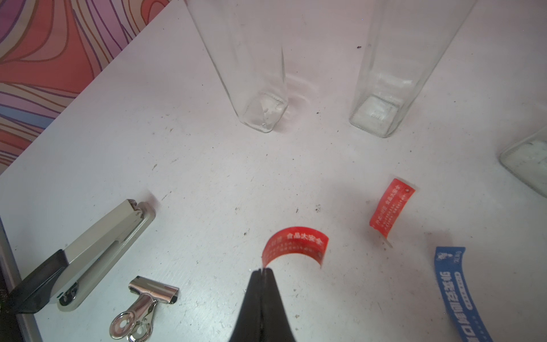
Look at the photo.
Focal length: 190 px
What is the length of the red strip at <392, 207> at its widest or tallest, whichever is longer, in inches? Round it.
Roughly 2 in.
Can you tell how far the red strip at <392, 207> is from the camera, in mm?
Roughly 202 mm.
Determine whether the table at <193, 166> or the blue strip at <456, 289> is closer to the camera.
The blue strip.
